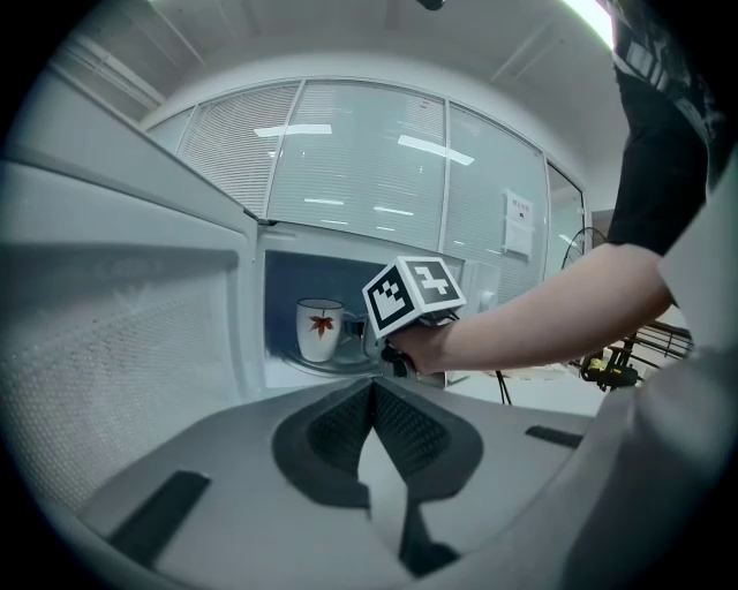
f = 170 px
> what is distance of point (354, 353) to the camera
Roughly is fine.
Along the camera's viewing axis, point (354, 353) is 0.33 m out.
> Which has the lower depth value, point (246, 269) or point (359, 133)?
Looking at point (246, 269) and point (359, 133), what sits nearer the lens is point (246, 269).
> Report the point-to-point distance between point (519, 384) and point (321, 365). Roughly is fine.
A string stretched from point (519, 384) to point (321, 365) would measure 0.45 m.
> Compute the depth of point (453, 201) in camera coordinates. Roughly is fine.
Along the camera's viewing axis, point (453, 201) is 0.97 m out.
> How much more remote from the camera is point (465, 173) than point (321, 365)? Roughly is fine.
The range offset of point (465, 173) beyond point (321, 365) is 0.68 m.
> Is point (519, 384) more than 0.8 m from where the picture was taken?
No.
